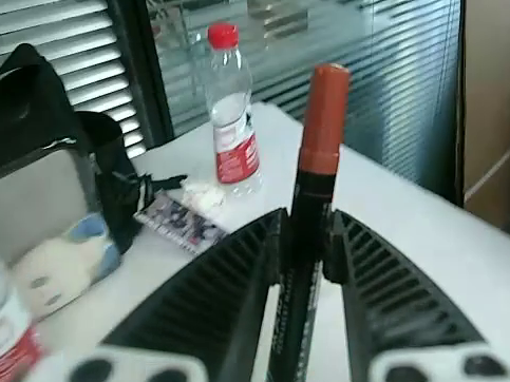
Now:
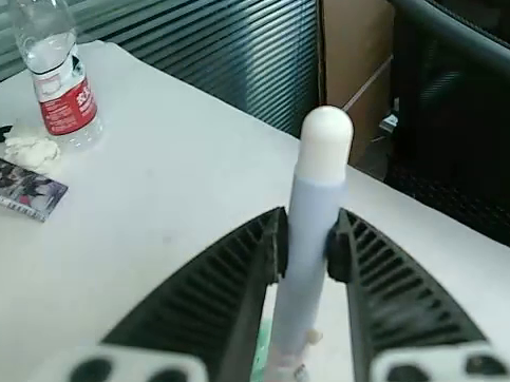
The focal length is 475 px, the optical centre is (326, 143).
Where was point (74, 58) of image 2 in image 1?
[247, 115]
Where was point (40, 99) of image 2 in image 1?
[217, 150]
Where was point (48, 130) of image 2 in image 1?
[218, 179]
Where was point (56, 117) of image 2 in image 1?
[227, 167]
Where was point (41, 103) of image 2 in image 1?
[217, 154]
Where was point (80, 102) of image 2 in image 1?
[247, 155]
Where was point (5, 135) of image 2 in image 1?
[182, 183]
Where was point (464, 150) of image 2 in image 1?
out of view
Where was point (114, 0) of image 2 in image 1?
[274, 68]
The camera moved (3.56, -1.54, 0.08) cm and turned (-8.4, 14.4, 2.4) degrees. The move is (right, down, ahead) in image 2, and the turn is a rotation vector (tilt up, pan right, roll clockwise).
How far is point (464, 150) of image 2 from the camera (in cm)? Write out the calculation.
In image 1: out of view, so can't triangulate
Depth by eye ≈ 67.1 cm
